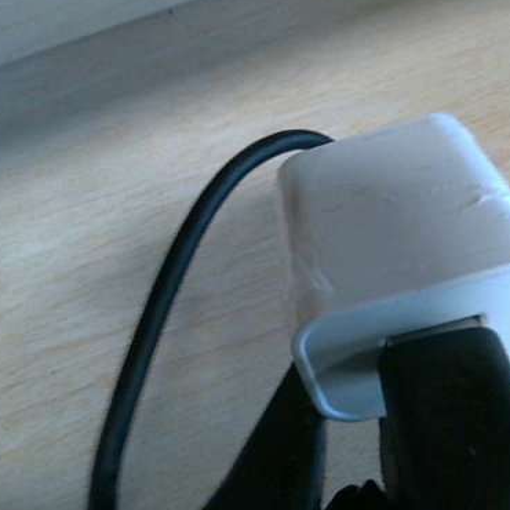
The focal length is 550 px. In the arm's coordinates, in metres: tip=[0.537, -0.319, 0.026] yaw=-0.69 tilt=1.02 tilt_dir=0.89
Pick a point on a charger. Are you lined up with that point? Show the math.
Charger: at (412, 232)
Going straight down, the gripper lands at: (335, 369)
Offset right in the image ≈ 0.008 m
Offset up in the image ≈ 0.011 m
Image right, in the arm's axes = (cos(yaw), sin(yaw)) = (cos(-0.69), sin(-0.69)) = (0.771, -0.637)
Image up, in the arm's axes = (-sin(yaw), cos(yaw)) = (0.637, 0.771)
Move = offset right · image right + offset up · image up = 0.008 · (0.771, -0.637) + 0.011 · (0.637, 0.771) = (0.013, 0.003) m
Target = tip + move = (0.537, -0.319) + (0.013, 0.003) = (0.550, -0.316) m
Length of the move = √(0.013² + 0.003²) = 0.013 m
Lined up (within 0.02 m)? 0.013 < 0.02, so yes
